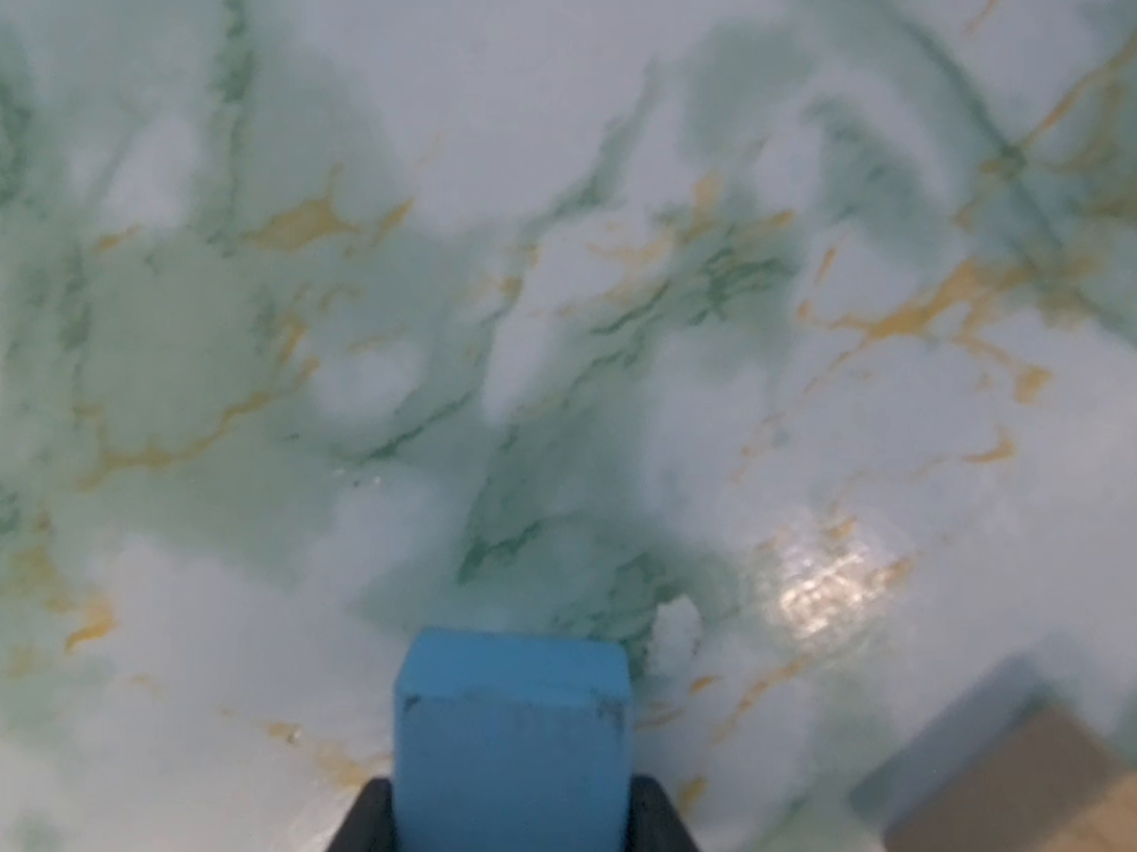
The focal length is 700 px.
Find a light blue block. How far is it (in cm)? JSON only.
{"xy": [511, 778], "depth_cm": 7.6}
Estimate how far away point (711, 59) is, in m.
0.081
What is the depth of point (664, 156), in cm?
8.3
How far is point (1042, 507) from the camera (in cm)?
8.7
